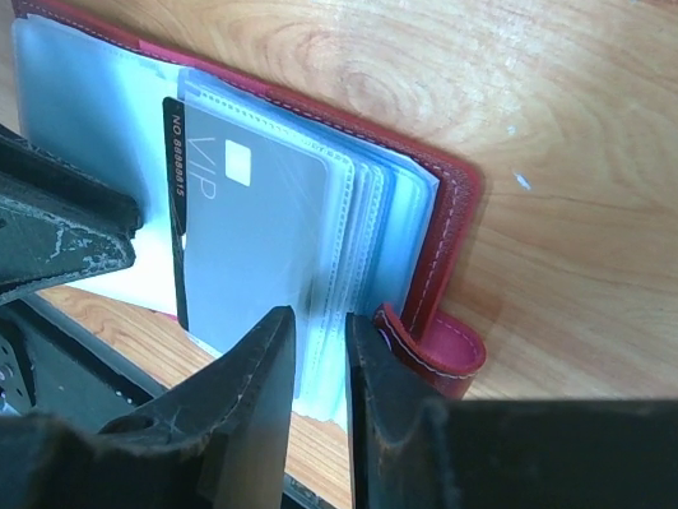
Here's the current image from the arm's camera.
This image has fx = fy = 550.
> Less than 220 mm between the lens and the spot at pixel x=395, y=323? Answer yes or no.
Yes.
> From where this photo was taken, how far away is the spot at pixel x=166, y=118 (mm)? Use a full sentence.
Measured from the camera, the spot at pixel x=166, y=118 is 150 mm away.
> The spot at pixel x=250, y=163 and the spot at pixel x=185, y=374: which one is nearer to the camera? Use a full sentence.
Of the spot at pixel x=250, y=163 and the spot at pixel x=185, y=374, nearest the camera position is the spot at pixel x=250, y=163.
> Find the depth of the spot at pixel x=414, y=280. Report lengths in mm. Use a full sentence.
In camera coordinates, the spot at pixel x=414, y=280 has a depth of 134 mm.
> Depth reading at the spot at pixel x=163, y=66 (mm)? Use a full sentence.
The spot at pixel x=163, y=66 appears at a camera distance of 145 mm.
